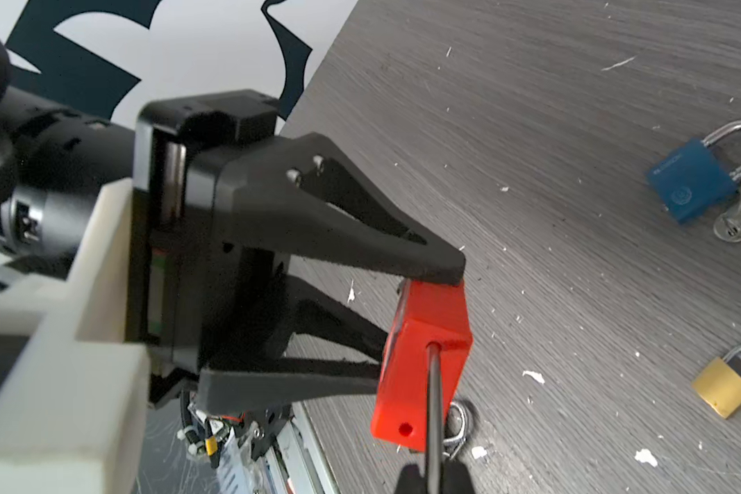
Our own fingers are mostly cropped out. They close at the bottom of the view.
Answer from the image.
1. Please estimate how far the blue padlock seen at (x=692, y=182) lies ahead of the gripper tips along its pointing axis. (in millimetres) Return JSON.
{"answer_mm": 181}
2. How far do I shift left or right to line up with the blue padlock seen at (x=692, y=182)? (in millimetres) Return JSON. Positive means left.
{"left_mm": -150}
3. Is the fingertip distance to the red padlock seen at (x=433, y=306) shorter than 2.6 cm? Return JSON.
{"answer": false}
